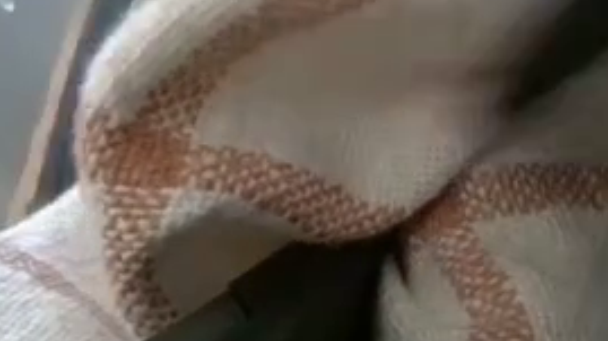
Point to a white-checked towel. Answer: (337, 123)
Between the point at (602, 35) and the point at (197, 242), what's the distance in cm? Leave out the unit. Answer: 5.4
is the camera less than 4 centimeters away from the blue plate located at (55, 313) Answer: not in this picture
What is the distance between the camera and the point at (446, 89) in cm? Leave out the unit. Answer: 8.8
